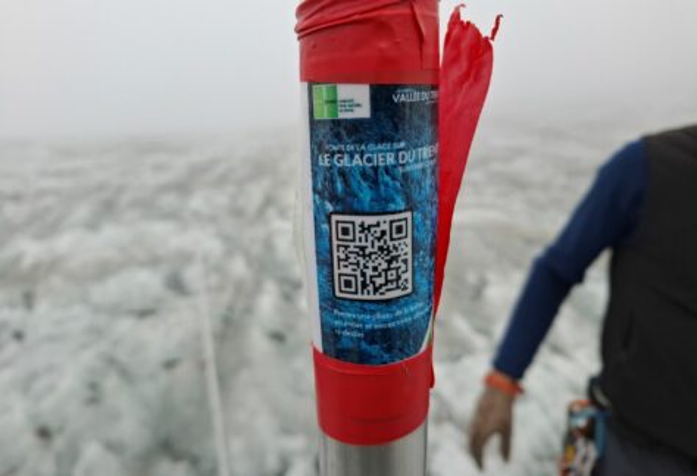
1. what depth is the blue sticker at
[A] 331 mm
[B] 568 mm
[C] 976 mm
[A]
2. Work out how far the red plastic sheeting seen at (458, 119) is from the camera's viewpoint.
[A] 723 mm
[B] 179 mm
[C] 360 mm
[C]
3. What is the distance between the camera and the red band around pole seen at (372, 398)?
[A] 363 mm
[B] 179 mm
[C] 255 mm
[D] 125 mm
[A]
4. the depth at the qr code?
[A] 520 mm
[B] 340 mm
[B]
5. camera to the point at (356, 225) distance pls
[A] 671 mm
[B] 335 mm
[B]
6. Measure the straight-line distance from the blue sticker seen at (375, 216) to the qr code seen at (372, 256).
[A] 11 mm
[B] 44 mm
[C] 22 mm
[C]
